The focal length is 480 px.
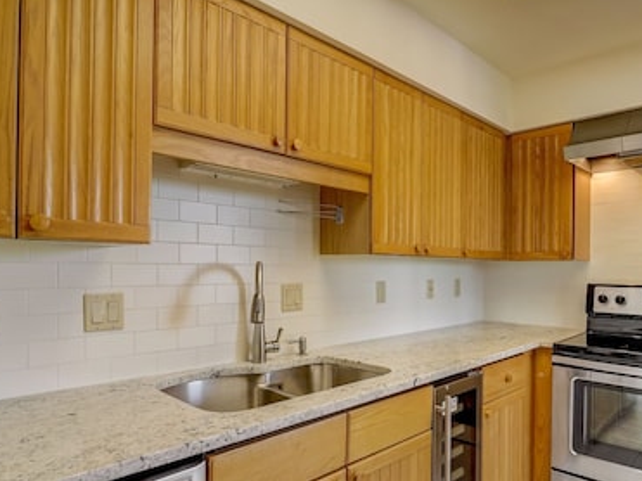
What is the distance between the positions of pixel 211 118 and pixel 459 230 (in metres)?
1.53

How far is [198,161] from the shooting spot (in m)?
1.50

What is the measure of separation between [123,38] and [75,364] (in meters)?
0.95

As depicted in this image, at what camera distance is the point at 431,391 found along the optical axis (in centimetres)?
169

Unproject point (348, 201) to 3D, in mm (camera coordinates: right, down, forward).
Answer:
(124, -165, 2114)

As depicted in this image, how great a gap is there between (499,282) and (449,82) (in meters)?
1.47

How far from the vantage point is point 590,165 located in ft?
9.04

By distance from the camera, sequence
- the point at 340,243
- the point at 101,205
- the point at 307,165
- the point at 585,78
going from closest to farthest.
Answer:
1. the point at 101,205
2. the point at 307,165
3. the point at 340,243
4. the point at 585,78

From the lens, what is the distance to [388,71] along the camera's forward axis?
84.5 inches

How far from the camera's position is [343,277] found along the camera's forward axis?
231 cm

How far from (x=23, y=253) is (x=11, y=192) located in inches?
12.5

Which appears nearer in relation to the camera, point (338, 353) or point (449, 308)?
point (338, 353)

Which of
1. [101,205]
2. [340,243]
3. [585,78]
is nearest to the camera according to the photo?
[101,205]

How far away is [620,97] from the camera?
102 inches

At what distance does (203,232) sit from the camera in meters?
1.80

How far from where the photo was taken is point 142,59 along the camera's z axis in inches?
54.1

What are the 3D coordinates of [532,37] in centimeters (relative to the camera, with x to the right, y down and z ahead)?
(109, -104, 251)

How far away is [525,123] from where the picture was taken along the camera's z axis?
2.95m

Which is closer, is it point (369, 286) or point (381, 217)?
point (381, 217)

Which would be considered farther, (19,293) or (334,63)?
(334,63)

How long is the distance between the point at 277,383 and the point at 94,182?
1.01m

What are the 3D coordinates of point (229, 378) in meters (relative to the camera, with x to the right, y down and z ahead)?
(-0.34, 0.52, 1.75)

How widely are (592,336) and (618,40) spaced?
1551 mm
